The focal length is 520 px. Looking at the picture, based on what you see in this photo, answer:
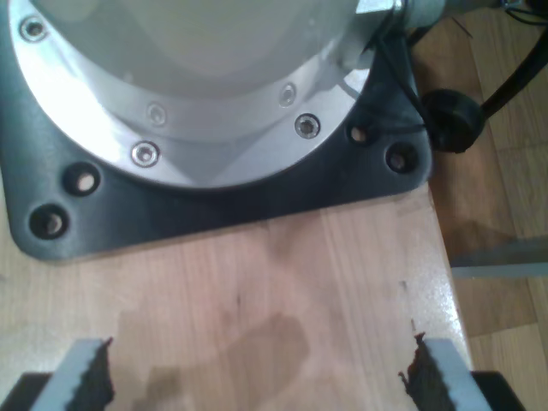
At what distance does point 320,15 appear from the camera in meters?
0.081

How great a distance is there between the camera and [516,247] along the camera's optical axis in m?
0.938

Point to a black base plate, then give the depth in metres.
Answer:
[214,211], 0.163 metres

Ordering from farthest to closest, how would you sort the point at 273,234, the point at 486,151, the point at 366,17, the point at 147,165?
1. the point at 486,151
2. the point at 273,234
3. the point at 147,165
4. the point at 366,17

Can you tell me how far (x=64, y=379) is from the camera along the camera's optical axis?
10.8 cm

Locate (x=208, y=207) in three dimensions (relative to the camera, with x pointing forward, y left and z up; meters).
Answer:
(0.163, 0.021, 0.001)

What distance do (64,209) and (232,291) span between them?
2.46 inches

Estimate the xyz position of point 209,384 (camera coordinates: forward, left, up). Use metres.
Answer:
(0.178, 0.022, -0.059)

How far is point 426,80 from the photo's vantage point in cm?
106.0

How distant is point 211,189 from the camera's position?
0.164 m

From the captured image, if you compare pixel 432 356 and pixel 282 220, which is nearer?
pixel 432 356

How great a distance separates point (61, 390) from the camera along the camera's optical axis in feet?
0.344

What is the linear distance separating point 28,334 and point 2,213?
41mm

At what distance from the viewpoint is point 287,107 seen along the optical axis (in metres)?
0.120

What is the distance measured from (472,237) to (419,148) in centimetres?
90.1

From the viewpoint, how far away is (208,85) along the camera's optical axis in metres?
0.096

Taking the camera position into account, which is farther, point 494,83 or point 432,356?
point 494,83

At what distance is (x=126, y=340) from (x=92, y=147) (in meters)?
0.065
